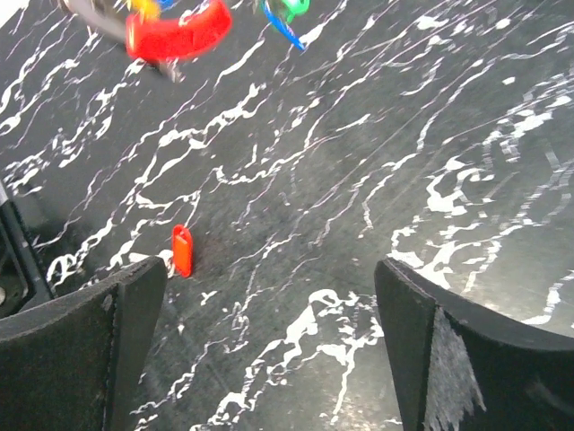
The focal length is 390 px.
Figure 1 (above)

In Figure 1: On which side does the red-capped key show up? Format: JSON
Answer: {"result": "left"}
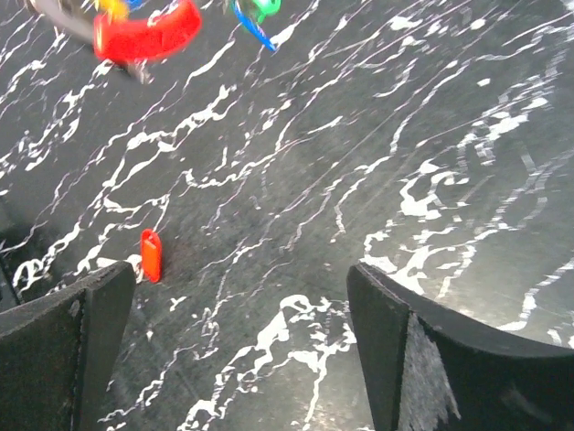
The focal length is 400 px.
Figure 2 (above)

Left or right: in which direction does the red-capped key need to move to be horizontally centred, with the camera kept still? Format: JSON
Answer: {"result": "right"}
